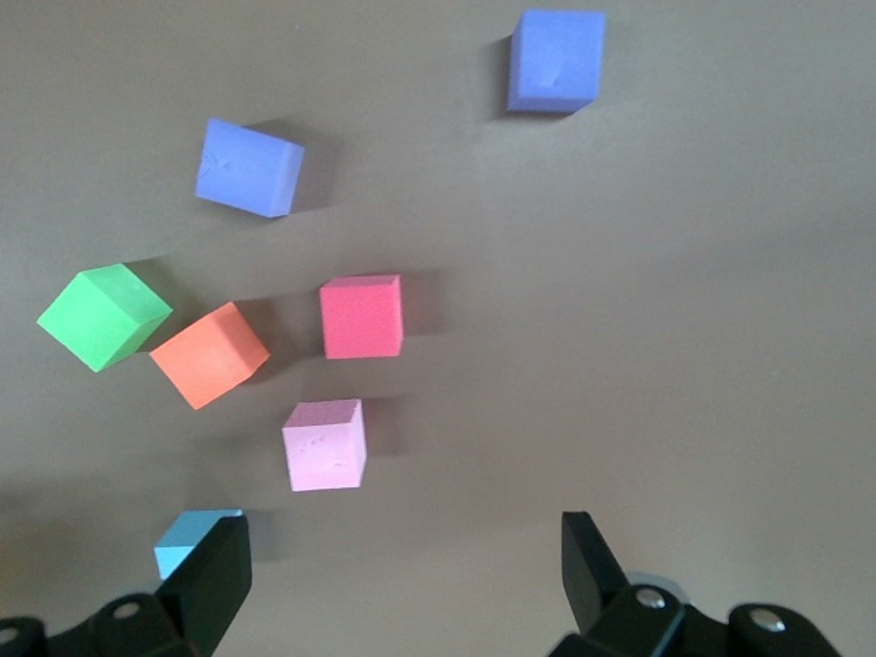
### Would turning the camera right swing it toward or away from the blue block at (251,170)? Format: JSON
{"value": "away from"}

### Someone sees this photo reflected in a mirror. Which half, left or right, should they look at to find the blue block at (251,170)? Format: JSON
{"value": "right"}

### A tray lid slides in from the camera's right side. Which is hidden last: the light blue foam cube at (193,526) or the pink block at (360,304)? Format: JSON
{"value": "the light blue foam cube"}

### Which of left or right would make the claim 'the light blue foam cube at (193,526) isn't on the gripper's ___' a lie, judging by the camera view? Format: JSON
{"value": "left"}

